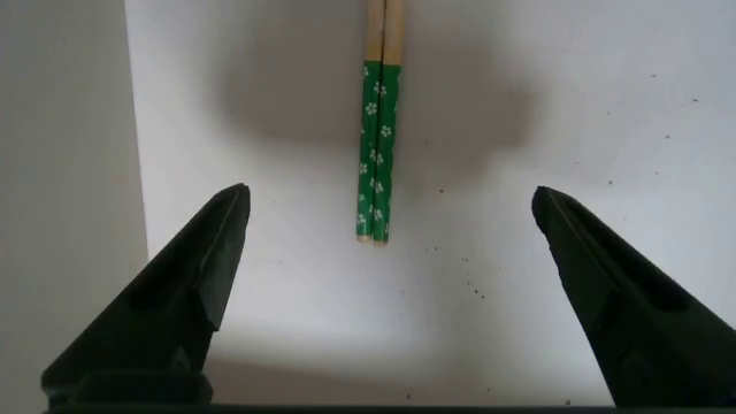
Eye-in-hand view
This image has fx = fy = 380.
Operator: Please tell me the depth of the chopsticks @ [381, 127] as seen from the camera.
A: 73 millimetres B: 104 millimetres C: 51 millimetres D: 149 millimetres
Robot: D
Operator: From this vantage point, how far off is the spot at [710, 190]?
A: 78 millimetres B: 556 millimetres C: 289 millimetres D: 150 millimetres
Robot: D
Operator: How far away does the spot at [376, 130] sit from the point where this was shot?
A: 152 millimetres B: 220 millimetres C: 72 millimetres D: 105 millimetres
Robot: A
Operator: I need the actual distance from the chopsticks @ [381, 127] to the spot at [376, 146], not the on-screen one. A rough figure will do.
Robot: 9 millimetres
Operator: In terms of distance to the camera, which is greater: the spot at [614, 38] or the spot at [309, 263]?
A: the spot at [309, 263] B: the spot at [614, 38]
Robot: A
